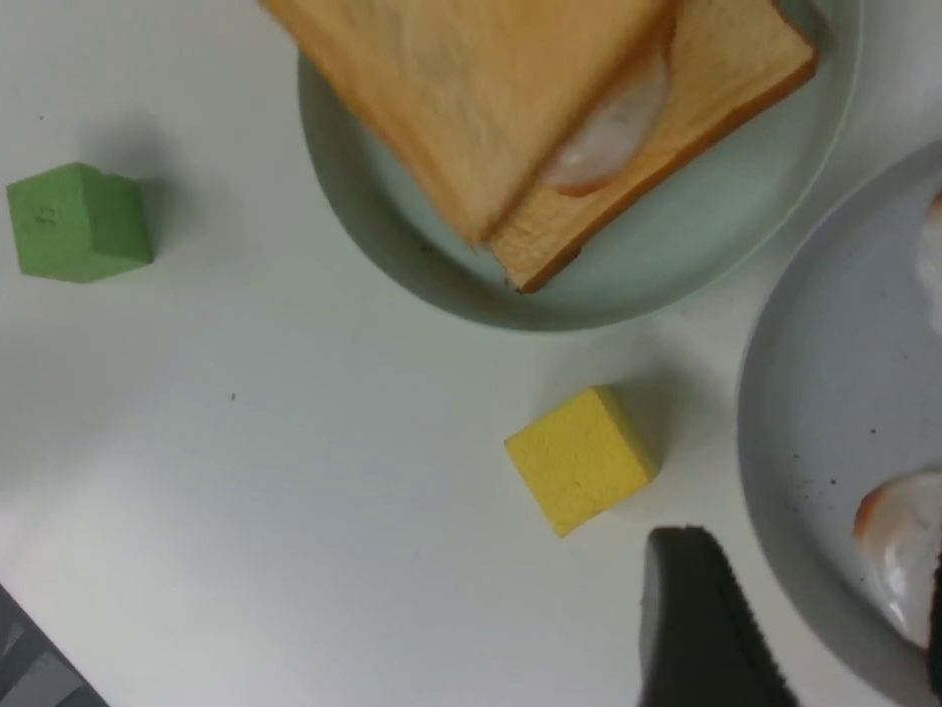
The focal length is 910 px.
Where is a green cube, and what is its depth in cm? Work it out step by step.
Location: (79, 221)
Edge pixels: (14, 235), (146, 210)
Span in the image = √((146 − 14)² + (235 − 210)²) = 134 px
True span ≈ 5.0 cm
Distance = focal length × true span ÷ span in the image = 910 × 5.0 ÷ 134 = 34.0 cm
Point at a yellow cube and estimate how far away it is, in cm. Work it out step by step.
Location: (582, 457)
Edge pixels: (530, 490), (633, 427)
Span in the image = √((633 − 530)² + (490 − 427)²) = 121 px
True span ≈ 3.8 cm
Distance = focal length × true span ÷ span in the image = 910 × 3.8 ÷ 121 = 28.6 cm
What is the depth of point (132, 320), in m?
0.373
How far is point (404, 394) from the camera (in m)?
0.338
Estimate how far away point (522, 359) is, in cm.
32.5
